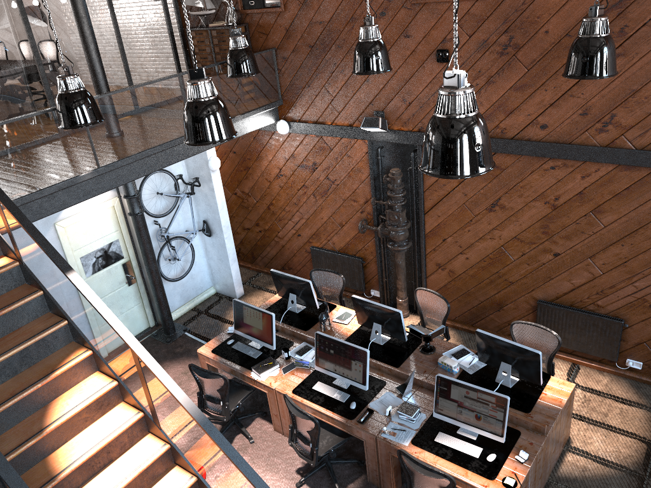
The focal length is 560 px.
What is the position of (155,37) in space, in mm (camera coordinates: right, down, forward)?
(-2607, -3173, 8644)

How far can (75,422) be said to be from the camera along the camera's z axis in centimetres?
450

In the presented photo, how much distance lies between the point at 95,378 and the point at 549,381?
178 inches

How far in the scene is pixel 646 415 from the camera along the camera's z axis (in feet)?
21.0

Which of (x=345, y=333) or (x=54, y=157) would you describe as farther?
(x=345, y=333)

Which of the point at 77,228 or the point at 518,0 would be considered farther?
the point at 77,228

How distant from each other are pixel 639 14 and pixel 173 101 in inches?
200

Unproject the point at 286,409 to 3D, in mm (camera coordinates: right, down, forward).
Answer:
(-445, 1886, 6421)

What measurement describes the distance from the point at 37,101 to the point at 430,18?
202 inches

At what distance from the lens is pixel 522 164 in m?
6.67

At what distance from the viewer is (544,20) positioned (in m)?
5.87

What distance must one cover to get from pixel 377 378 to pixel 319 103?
13.0 feet

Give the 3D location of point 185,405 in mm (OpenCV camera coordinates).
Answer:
(-1031, 1185, 4146)

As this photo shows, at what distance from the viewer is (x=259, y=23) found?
806 cm

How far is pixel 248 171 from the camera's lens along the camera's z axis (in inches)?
375

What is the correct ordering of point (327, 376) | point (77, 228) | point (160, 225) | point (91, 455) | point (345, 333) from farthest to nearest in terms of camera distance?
point (160, 225) > point (77, 228) > point (345, 333) > point (327, 376) > point (91, 455)

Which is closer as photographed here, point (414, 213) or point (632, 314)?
point (632, 314)

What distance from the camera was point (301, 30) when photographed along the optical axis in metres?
7.70

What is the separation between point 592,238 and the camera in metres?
6.54

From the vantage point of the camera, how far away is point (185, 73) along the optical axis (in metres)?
6.89

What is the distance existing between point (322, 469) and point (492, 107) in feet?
14.9

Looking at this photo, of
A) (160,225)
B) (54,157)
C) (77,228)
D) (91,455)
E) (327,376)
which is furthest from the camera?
(160,225)

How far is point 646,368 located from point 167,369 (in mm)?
6290
